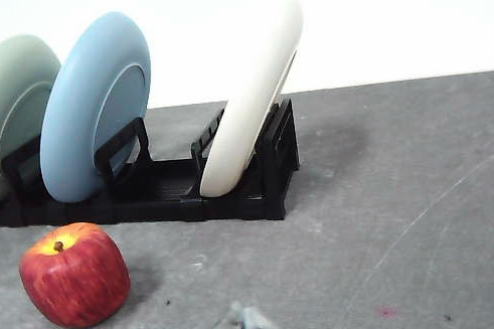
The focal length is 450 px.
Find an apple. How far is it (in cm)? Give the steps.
Pixel: (75, 278)
Endpoints: (52, 231), (98, 322)
Size in the image = sqrt((98 - 52)**2 + (322 - 231)**2) = 102 px
Real size ~ 7.5 cm
Distance from the camera = focal length * real size / size in the image = 450 * 7.5 / 102 = 33.1 cm
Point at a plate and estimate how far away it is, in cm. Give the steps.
Pixel: (102, 86)
Endpoints: (47, 187), (138, 28)
Size in the image = sqrt((138 - 47)**2 + (187 - 28)**2) = 183 px
Real size ~ 17.4 cm
Distance from the camera = focal length * real size / size in the image = 450 * 17.4 / 183 = 42.8 cm
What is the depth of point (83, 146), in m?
0.405
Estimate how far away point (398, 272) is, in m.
0.329
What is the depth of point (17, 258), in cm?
44.7
